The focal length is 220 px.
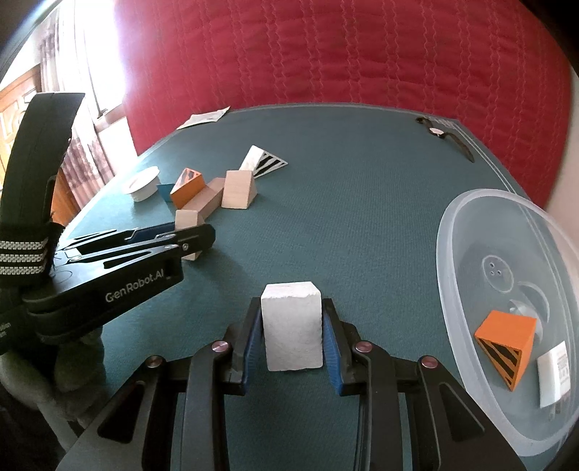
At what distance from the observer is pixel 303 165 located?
0.831ft

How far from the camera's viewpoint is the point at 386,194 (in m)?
0.199

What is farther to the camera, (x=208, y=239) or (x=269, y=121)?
(x=269, y=121)

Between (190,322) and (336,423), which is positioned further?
(190,322)

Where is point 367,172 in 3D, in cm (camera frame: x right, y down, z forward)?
(8.6, -8.1, 22.9)

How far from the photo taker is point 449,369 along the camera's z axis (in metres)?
0.089

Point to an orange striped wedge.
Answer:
[507,344]

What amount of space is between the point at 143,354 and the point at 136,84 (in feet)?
3.138

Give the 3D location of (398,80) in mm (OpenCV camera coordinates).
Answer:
(264, -400, 385)

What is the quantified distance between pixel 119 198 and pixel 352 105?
1.734ft

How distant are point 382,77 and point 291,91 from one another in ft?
0.791

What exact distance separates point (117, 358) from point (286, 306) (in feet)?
0.464

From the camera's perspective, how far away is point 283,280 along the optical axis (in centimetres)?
14.8

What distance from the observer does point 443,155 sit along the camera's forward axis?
0.250m

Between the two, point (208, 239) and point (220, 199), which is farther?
point (220, 199)

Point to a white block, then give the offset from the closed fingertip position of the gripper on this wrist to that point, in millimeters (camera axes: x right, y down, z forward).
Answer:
(292, 326), offset (0, 2, -27)

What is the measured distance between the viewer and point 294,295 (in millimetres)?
102

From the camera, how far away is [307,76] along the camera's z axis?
451 millimetres

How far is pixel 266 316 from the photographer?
0.335 feet
